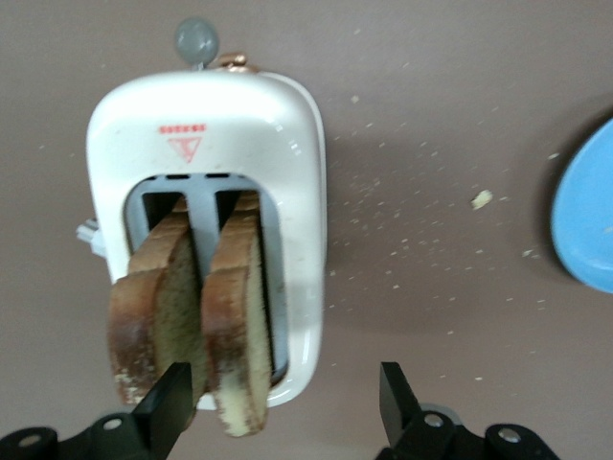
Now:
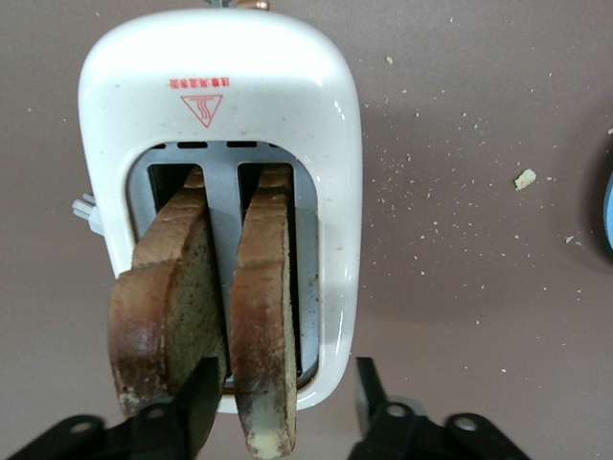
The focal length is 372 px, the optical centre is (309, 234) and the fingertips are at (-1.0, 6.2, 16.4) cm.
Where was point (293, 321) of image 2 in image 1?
[267, 324]
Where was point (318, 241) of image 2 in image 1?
[282, 254]
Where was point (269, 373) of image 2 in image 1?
[233, 354]
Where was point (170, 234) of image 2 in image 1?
[158, 248]
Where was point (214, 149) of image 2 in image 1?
[195, 180]
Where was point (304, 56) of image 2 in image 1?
[264, 106]
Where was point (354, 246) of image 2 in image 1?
[314, 258]
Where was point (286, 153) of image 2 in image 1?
[253, 182]
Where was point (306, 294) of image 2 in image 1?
[276, 300]
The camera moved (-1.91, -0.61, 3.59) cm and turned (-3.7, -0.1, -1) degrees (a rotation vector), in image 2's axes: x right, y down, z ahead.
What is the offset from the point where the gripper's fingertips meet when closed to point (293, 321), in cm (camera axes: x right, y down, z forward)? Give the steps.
In image 1: (267, 324)
Lens distortion: small
Without the rotation = (267, 324) rotated by (3.7, 0.1, 1) degrees = (267, 298)
Shift in x = 267 - 293 = -26 px
Pixels from centre = 267 - 309 = -42 px
Depth = (focal length × move right - pixels from centre × move ahead) / shift = (372 × (-1.91) - (-42) × 3.59) / (-26) = (-710.52 - (-150.78)) / (-26) = -559.74 / (-26) = 21.5 cm
Right of the camera = (x - centre x) × depth / focal length = (293 - 309) × 21.5 / 372 = -0.9 cm
Down from the camera = (y - centre y) × depth / focal length = (321 - 234) × 21.5 / 372 = 5.0 cm
Offset = (right, down, depth) - fingertips = (-0.9, 5.0, 21.5) - (-1.0, 6.2, 16.4) = (0.1, -1.2, 5.1) cm
Between the fingers? no
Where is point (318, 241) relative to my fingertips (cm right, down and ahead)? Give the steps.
In image 1: (282, 254)
Lens distortion: small
Without the rotation = (282, 254) rotated by (3.7, 0.1, 1) degrees = (283, 229)
Shift in x = 283 - 318 = -35 px
Pixels from centre = 283 - 309 = -26 px
Depth = (focal length × move right - pixels from centre × move ahead) / shift = (372 × (-1.91) - (-26) × 3.59) / (-35) = (-710.52 - (-93.34)) / (-35) = -617.18 / (-35) = 17.6 cm
Right of the camera = (x - centre x) × depth / focal length = (318 - 309) × 17.6 / 372 = 0.4 cm
Down from the camera = (y - centre y) × depth / focal length = (241 - 234) × 17.6 / 372 = 0.3 cm
Offset = (right, down, depth) - fingertips = (0.4, 0.3, 17.6) - (-1.0, 6.2, 16.4) = (1.4, -5.9, 1.2) cm
Between the fingers? no
